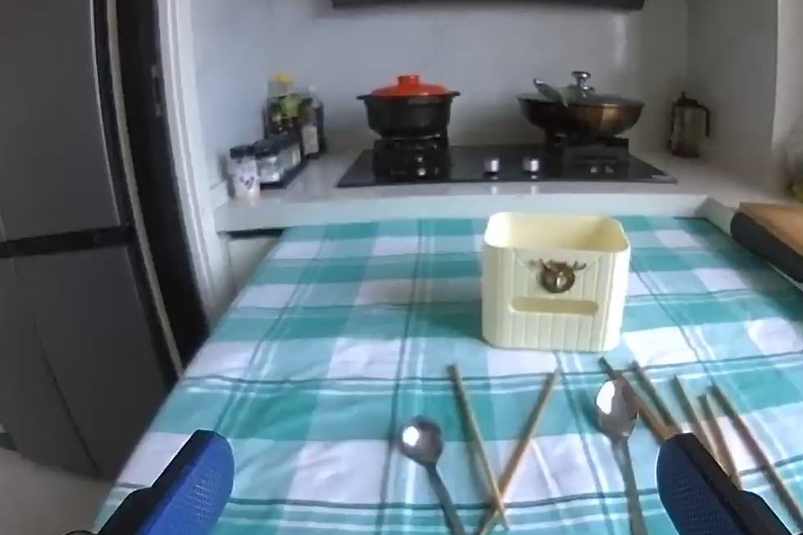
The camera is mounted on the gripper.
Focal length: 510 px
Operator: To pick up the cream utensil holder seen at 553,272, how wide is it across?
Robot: My estimate is 15.9 centimeters.
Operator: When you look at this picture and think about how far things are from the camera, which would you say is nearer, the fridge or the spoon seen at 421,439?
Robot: The spoon is closer.
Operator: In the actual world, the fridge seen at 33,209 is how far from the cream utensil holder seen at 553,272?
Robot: roughly 113.6 centimeters
